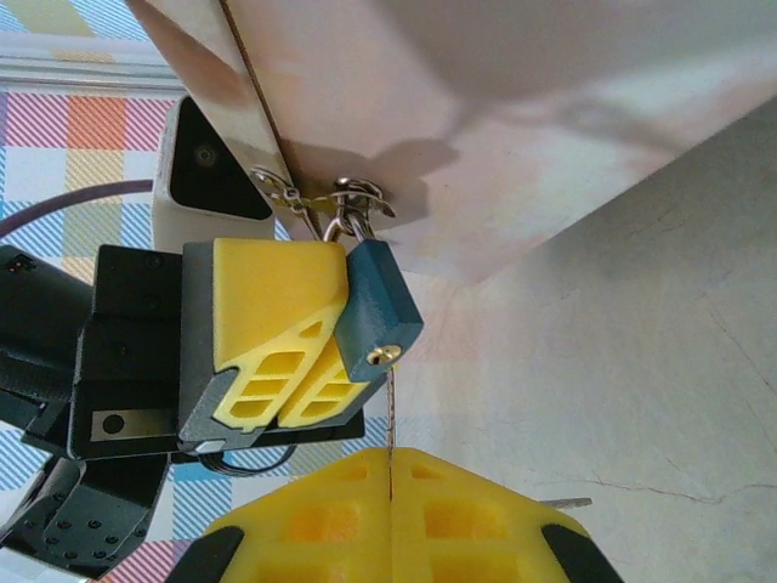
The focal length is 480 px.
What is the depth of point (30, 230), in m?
0.74
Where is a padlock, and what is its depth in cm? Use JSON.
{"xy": [379, 327], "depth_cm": 10.0}
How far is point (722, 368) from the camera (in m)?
0.14
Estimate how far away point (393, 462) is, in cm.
8.3
